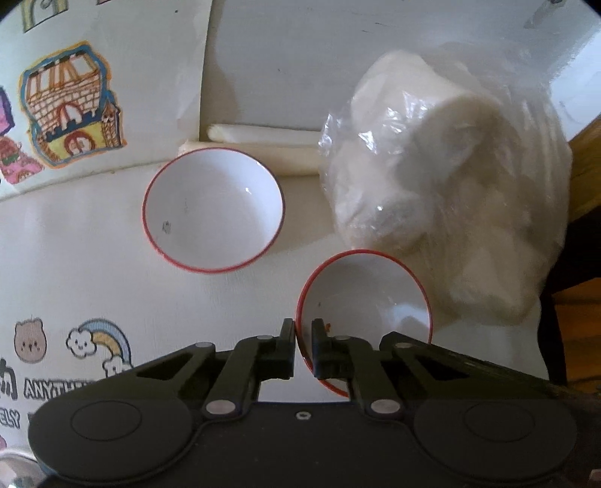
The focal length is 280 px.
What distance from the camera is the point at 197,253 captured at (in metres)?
0.184

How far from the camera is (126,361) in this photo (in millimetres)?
150

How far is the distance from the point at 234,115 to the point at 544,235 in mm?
242

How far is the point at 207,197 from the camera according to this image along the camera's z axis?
194mm

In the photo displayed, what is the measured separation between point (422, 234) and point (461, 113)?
9.9cm

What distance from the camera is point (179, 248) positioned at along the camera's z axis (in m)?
0.180

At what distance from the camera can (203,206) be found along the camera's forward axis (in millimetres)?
192

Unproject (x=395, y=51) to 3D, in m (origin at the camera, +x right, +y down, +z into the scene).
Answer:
(0.050, -0.113, 0.115)

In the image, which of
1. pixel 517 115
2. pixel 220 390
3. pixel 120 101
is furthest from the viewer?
pixel 120 101

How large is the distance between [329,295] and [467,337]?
5.71 inches

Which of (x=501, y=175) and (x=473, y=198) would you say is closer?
(x=501, y=175)

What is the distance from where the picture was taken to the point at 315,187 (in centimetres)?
22.5

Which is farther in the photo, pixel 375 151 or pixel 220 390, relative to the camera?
pixel 375 151

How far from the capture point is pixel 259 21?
11.8 centimetres

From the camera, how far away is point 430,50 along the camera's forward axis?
142mm

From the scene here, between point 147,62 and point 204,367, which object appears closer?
point 204,367

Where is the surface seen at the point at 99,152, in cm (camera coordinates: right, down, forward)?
(-16.1, -8.4, 16.6)

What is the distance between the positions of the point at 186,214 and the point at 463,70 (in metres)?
0.199

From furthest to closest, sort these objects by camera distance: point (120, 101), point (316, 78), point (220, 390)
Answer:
1. point (316, 78)
2. point (120, 101)
3. point (220, 390)

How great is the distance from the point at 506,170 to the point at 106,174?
28.2 cm

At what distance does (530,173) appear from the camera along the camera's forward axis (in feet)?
0.370

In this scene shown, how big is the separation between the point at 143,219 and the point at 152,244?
0.018m

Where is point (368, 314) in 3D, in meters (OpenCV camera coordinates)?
(0.044, 0.037, 0.185)
